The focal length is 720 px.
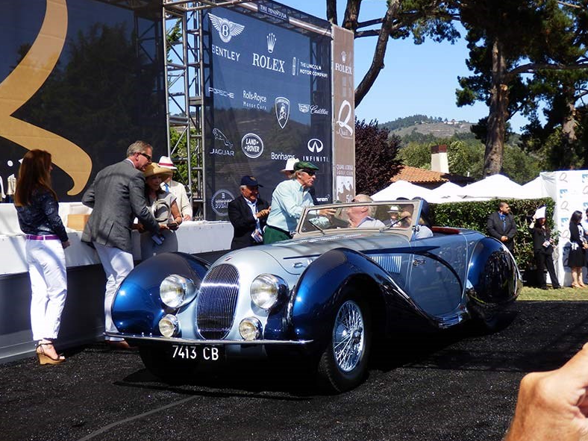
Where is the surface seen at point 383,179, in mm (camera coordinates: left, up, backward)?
(-3443, 1571, -27511)

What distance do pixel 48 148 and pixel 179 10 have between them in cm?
373

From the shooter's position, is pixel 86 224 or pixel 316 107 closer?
pixel 86 224

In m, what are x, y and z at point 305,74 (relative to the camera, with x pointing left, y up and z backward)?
(-0.25, 3.11, -15.37)

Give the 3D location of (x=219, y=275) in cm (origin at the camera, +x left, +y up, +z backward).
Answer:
(53, -39, -513)

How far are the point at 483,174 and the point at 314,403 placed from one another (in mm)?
22396

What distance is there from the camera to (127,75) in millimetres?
11712

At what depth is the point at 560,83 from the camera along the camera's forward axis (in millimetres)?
32047

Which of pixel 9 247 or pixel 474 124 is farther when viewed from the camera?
pixel 474 124

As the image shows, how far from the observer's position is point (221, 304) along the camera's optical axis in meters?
5.01

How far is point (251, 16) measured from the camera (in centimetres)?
1365

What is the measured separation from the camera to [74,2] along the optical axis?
430 inches

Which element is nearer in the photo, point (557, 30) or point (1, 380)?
point (1, 380)

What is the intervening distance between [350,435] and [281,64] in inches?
453

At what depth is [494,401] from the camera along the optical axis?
4.60 metres

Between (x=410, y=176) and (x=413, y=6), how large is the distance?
40235 millimetres

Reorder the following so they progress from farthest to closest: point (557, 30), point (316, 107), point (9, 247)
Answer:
point (557, 30)
point (316, 107)
point (9, 247)

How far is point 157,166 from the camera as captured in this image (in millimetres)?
7359

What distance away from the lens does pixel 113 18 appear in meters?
11.6

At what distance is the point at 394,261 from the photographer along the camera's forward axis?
19.0 ft

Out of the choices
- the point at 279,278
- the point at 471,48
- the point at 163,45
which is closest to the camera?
the point at 279,278

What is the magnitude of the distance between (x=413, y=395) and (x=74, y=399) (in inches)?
91.7

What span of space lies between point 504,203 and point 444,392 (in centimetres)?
905
